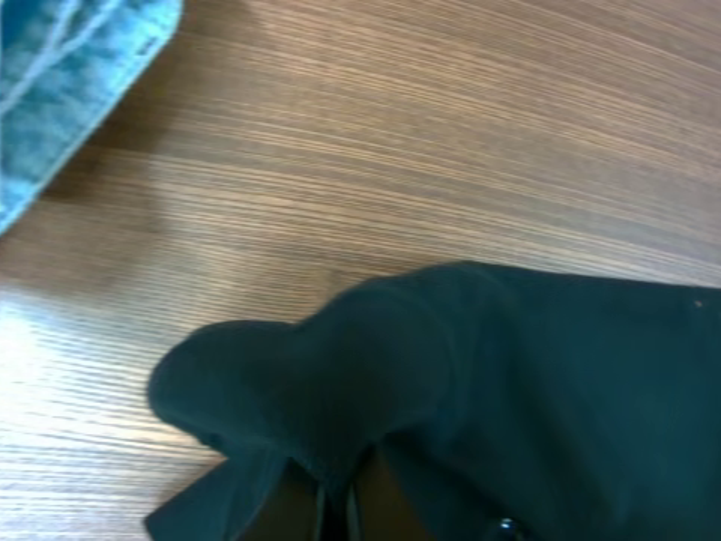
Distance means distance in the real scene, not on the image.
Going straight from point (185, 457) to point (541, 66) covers 296 millimetres.
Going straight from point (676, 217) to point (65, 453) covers 366 millimetres.
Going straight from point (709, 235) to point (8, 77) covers 381 millimetres.
